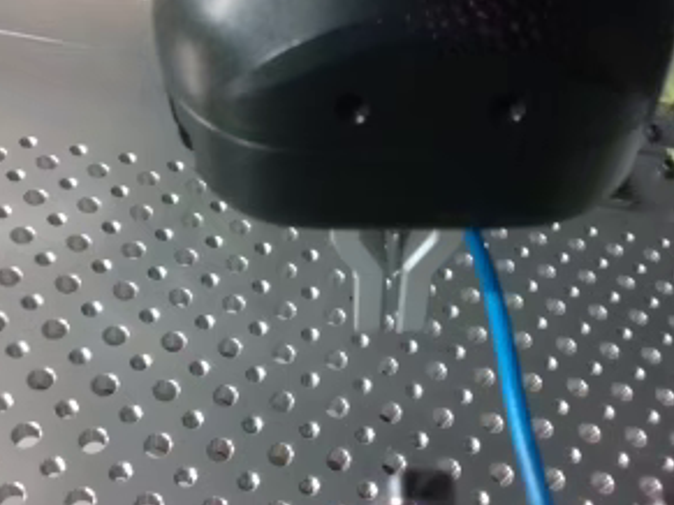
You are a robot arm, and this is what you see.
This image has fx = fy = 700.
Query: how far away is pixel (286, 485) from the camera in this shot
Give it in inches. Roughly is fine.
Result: 9 in
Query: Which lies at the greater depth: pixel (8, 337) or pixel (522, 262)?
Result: pixel (522, 262)
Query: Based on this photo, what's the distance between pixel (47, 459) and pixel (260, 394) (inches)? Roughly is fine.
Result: 3 in
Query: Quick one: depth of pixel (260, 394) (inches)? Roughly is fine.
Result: 10 in
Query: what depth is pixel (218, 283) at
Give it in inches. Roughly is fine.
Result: 11 in
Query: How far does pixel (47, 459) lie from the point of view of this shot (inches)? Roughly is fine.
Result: 9 in
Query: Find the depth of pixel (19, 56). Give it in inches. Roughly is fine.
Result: 13 in
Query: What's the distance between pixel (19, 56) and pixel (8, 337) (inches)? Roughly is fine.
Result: 6 in
